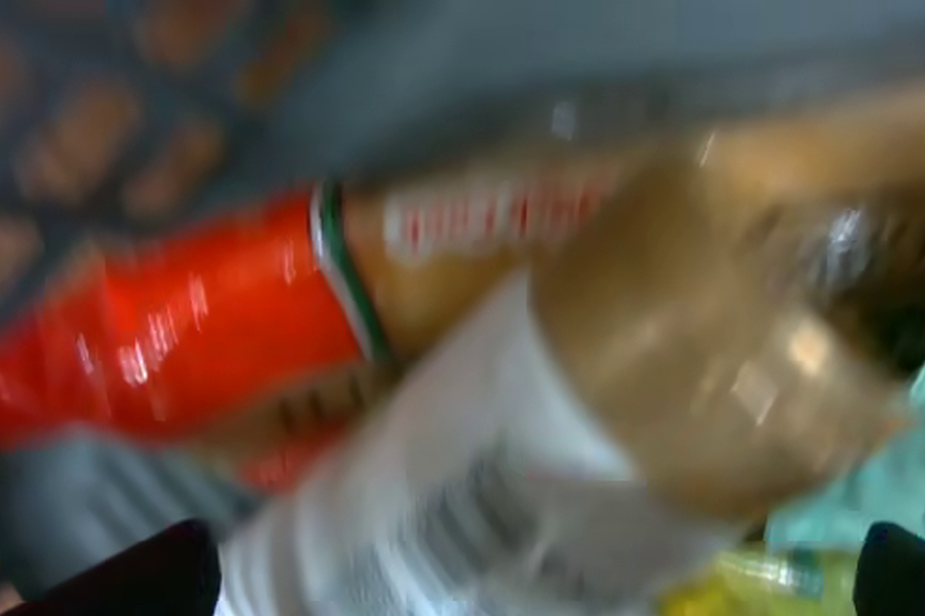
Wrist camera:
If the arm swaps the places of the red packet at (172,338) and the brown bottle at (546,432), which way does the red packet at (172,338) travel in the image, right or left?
right
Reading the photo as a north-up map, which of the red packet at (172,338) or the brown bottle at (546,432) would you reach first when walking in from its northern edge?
the red packet
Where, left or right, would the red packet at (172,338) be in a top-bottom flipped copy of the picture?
left
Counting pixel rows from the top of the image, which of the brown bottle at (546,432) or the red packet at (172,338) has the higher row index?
the brown bottle
